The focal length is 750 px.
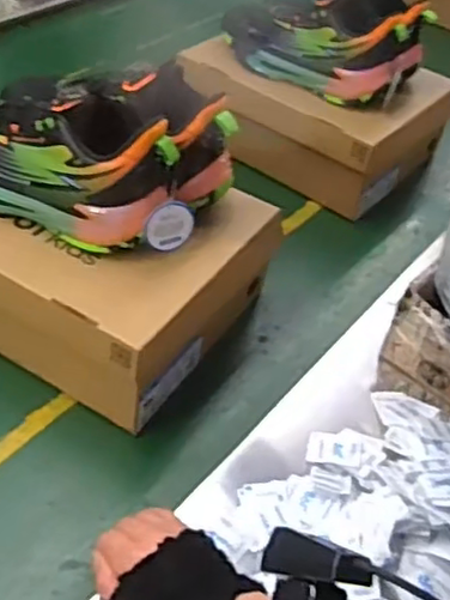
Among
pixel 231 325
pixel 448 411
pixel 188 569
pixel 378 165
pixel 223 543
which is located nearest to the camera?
pixel 188 569

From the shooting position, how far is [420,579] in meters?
0.594

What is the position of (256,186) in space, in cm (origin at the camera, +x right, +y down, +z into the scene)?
(4.4, -16.0, 103.5)

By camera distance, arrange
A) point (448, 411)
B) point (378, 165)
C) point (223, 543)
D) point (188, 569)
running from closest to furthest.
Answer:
point (188, 569) → point (223, 543) → point (448, 411) → point (378, 165)

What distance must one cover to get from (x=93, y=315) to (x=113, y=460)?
0.139 metres

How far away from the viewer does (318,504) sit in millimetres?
623

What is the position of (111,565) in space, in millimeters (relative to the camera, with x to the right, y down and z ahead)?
(-80, 185, 544)

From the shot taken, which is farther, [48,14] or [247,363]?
[48,14]

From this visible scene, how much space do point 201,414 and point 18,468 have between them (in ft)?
0.573

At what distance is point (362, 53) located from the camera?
906mm

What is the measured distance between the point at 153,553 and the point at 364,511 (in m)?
0.181

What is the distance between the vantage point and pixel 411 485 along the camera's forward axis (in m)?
0.635

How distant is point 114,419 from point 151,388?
43 mm

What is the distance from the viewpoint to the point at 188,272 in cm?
68.7

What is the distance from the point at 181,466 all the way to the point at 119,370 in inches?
4.44

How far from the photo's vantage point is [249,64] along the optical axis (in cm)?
99.4

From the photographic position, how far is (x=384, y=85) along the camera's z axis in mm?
931

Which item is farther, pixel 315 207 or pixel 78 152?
pixel 315 207

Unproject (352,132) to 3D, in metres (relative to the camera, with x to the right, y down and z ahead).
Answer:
(0.155, -0.205, 0.902)

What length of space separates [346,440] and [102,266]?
10.50 inches

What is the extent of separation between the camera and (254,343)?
811 mm

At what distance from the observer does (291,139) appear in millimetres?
967

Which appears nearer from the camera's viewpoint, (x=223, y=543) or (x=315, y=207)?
(x=223, y=543)
